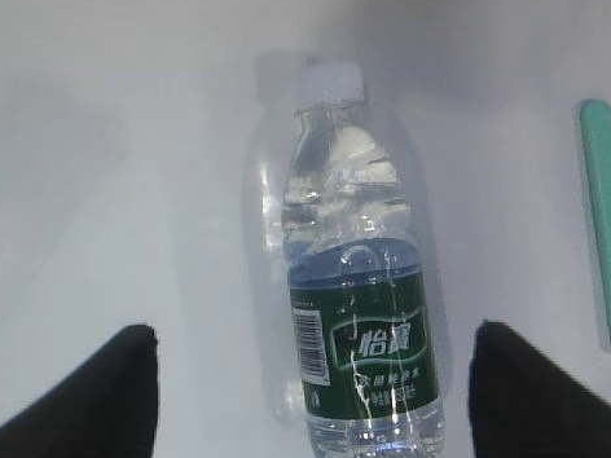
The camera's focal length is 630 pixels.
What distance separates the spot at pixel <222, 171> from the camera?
Approximately 0.310 metres.
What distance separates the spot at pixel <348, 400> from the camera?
Approximately 0.261 metres.
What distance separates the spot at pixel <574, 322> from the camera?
Approximately 0.324 metres.
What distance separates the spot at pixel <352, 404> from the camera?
Approximately 0.261 metres.
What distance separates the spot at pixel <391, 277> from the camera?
Approximately 0.264 metres.
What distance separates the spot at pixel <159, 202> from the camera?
Approximately 0.309 metres.
